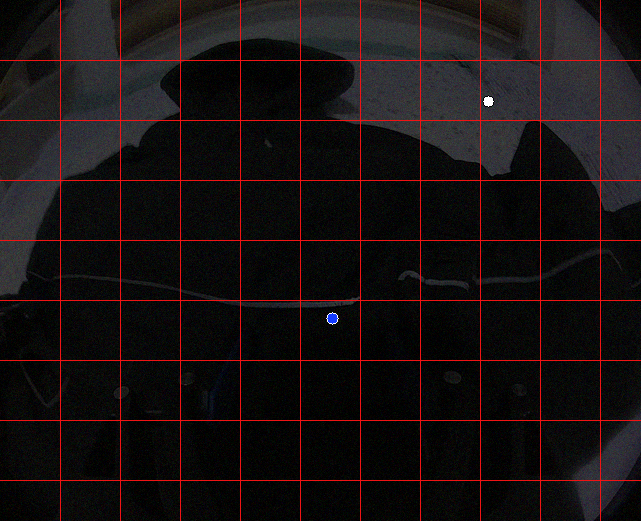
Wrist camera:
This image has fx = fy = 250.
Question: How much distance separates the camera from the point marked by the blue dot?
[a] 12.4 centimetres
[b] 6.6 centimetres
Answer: [a] 12.4 centimetres

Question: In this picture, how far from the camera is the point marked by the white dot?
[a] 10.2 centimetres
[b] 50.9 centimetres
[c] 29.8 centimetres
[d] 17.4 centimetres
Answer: [c] 29.8 centimetres

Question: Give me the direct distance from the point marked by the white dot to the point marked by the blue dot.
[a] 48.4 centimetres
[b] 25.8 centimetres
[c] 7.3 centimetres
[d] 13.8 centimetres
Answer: [a] 48.4 centimetres

